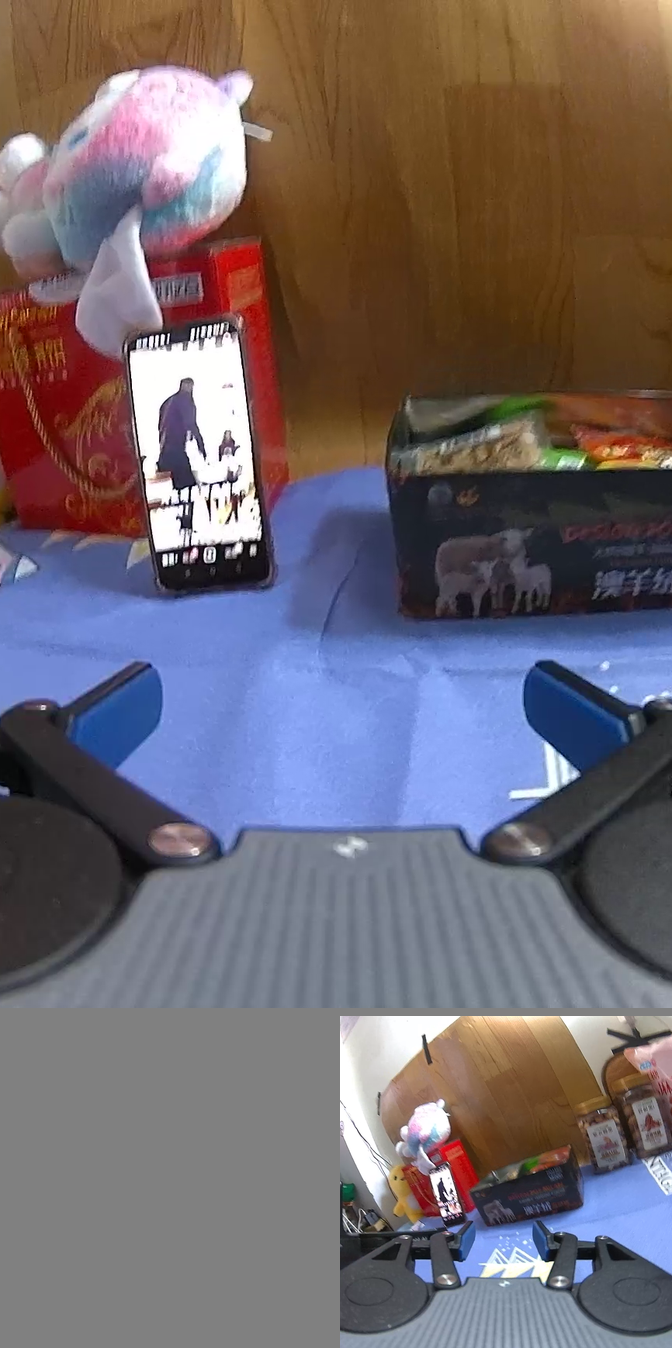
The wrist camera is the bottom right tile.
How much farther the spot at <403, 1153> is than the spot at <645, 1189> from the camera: 29 centimetres.
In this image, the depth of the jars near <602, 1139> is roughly 34 centimetres.
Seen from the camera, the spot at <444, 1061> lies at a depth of 46 centimetres.
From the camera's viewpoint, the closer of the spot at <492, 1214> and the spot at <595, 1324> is the spot at <595, 1324>.
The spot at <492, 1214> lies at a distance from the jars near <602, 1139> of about 26 centimetres.
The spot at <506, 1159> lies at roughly 55 centimetres from the camera.
